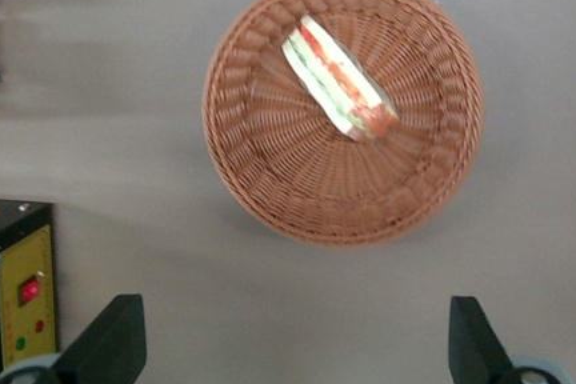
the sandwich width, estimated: 0.052 m
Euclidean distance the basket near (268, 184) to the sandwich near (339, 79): 0.172 m
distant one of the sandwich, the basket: the basket
